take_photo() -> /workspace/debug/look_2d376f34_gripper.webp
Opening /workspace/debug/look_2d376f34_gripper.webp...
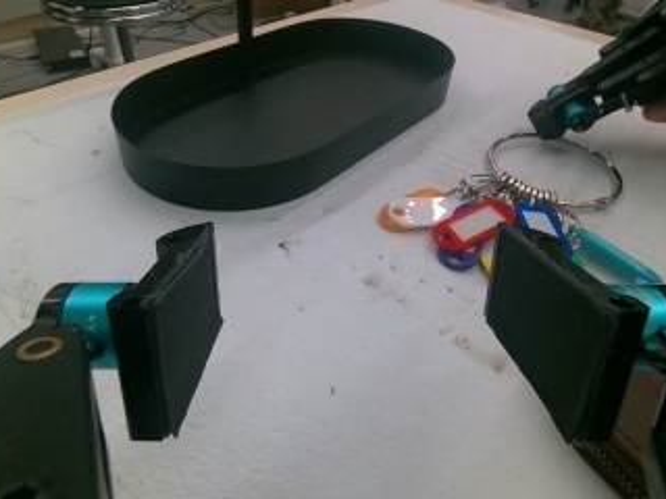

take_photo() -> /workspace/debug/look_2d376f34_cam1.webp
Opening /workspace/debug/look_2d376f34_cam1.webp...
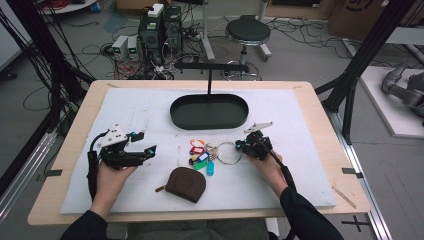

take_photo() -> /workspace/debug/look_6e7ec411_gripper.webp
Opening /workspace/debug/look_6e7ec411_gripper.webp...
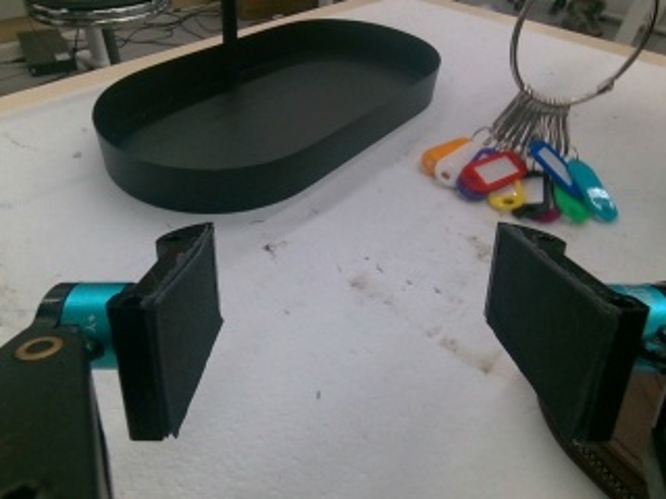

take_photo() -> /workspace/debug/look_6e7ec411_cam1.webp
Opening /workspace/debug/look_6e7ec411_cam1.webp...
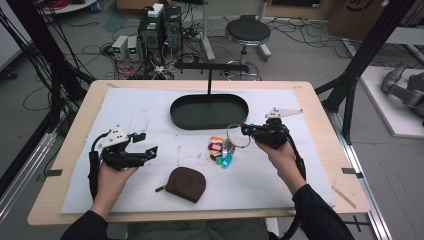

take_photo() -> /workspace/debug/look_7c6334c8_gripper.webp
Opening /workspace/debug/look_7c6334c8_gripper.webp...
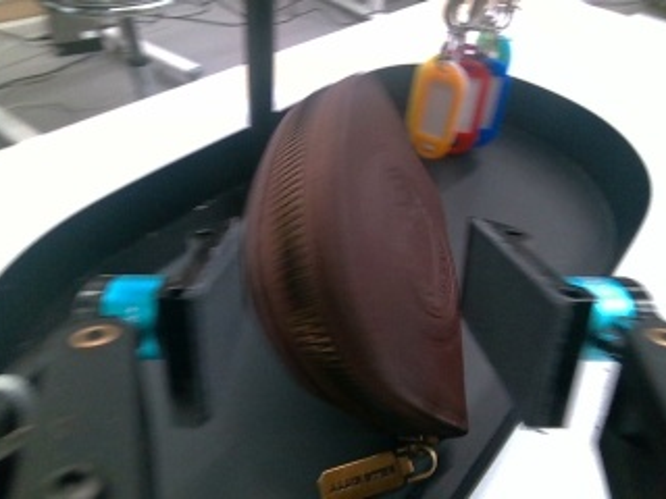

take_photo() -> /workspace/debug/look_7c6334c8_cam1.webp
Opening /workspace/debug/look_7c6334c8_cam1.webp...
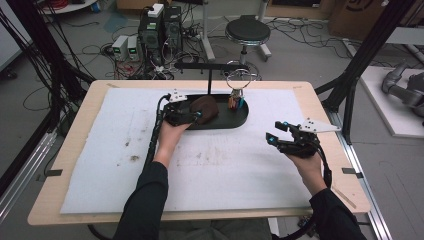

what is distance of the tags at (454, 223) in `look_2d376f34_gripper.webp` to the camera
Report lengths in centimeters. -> around 25.2cm
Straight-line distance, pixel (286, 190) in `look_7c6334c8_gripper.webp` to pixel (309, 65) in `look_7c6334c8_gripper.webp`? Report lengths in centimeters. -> around 27.1cm
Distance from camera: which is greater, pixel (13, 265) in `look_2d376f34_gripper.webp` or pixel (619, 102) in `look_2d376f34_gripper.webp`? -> pixel (619, 102) in `look_2d376f34_gripper.webp`
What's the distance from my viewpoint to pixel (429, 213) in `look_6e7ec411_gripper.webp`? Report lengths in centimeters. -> around 27.2cm
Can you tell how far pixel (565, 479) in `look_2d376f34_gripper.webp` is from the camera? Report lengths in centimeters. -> around 16.5cm
